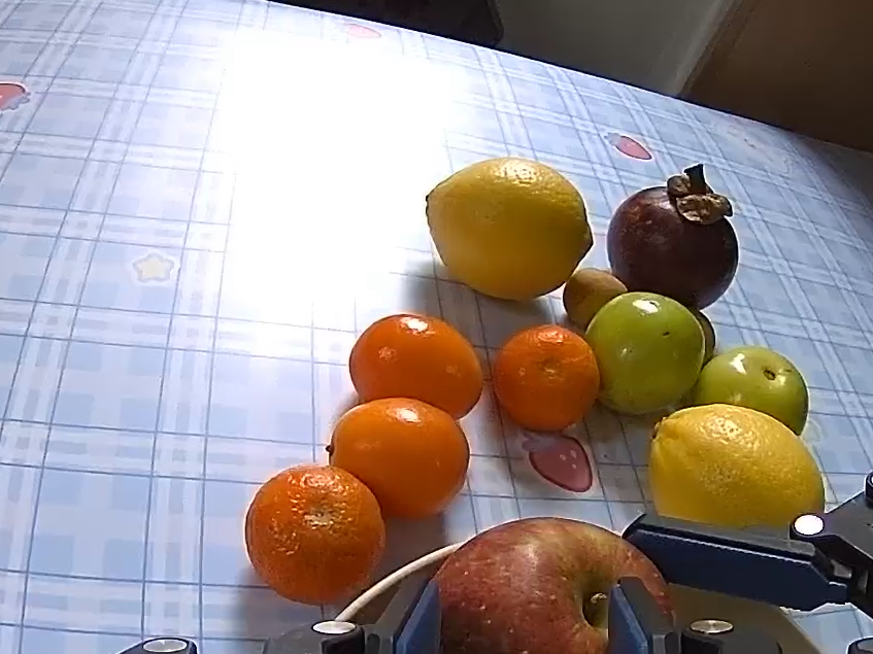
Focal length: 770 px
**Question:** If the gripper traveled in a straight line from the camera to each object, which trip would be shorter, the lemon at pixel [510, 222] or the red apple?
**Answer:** the red apple

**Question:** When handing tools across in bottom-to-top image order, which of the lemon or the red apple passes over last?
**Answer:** the lemon

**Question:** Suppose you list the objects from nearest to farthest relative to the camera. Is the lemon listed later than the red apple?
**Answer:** yes

